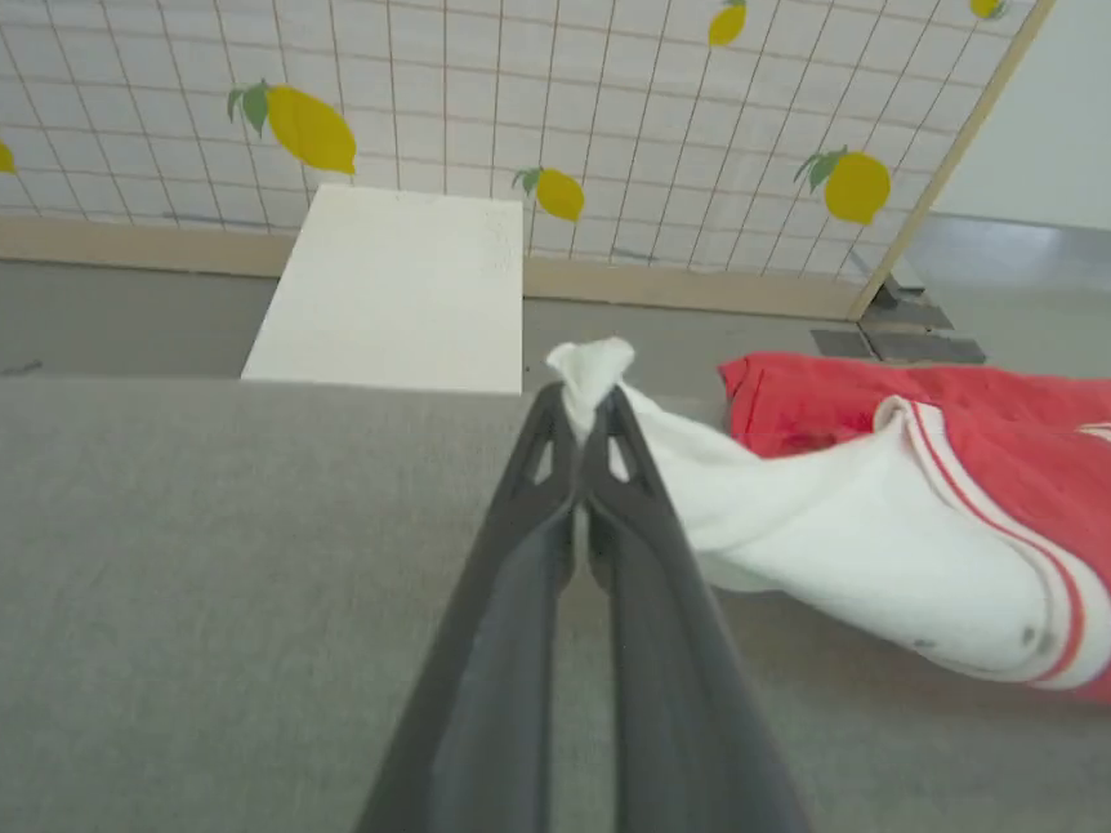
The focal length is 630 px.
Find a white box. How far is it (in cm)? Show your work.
Pixel: (393, 290)
Edges: (280, 280), (522, 294)
Apparent size = √((522 − 280)² + (294 − 280)²) = 242 px
Real size ≈ 22.4 cm
Depth = focal length × real size / apparent size = 630 × 22.4 / 242 = 58.3 cm
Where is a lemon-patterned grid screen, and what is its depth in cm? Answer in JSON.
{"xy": [458, 85], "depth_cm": 60.9}
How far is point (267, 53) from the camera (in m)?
0.577
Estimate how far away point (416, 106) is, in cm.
62.2
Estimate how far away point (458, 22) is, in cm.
56.6
